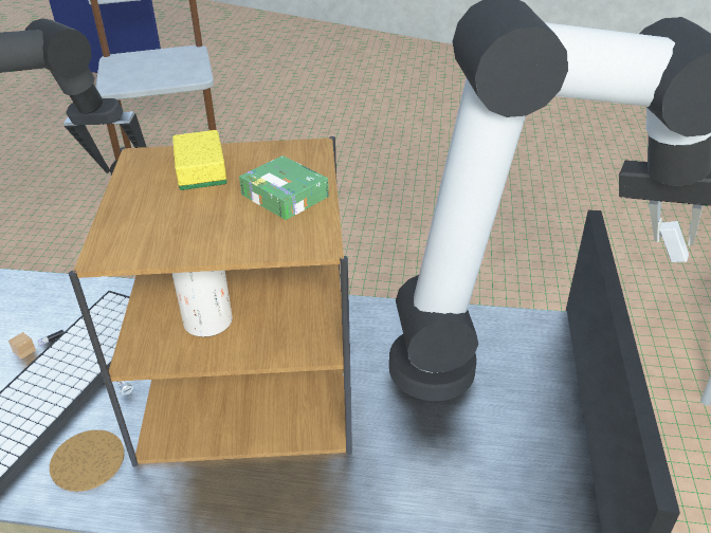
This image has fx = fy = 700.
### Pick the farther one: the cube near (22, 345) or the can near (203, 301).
the cube

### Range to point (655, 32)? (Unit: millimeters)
around 839 millimeters

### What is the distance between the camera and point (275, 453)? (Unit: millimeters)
around 980 millimeters

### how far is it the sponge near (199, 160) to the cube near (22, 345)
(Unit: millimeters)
around 493 millimeters

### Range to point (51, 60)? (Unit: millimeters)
around 1042 millimeters

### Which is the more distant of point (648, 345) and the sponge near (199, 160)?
point (648, 345)

